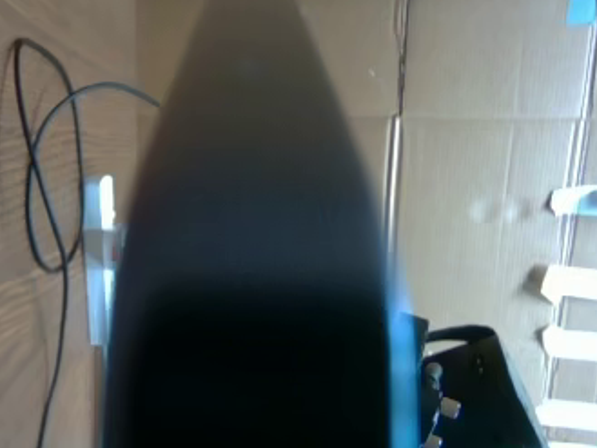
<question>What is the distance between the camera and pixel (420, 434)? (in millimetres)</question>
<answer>Maybe 263 millimetres.</answer>
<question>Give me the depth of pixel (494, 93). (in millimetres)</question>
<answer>1051 millimetres from the camera.</answer>
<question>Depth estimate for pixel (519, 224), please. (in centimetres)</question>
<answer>It's about 108 centimetres away.</answer>
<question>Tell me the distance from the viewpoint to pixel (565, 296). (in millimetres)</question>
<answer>Approximately 1112 millimetres.</answer>
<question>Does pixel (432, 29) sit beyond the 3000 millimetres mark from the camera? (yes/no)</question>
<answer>No</answer>
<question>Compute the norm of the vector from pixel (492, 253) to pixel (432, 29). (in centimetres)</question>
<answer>Somewhere around 39 centimetres.</answer>
